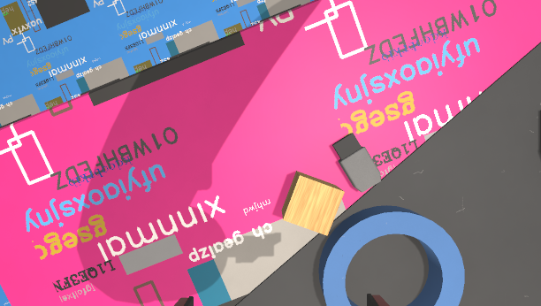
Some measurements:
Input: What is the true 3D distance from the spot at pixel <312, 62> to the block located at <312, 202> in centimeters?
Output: Roughly 11.2cm
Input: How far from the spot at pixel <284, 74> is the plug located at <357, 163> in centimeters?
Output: Roughly 9.1cm
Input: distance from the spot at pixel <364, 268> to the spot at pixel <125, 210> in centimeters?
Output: Roughly 20.4cm
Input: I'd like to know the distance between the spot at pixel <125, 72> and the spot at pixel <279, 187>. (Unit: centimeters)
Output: Roughly 95.5cm
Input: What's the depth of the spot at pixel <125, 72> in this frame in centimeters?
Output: Roughly 107.7cm
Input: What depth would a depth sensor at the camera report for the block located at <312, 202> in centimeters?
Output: Roughly 24.5cm
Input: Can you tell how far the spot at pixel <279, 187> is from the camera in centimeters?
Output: Roughly 27.9cm
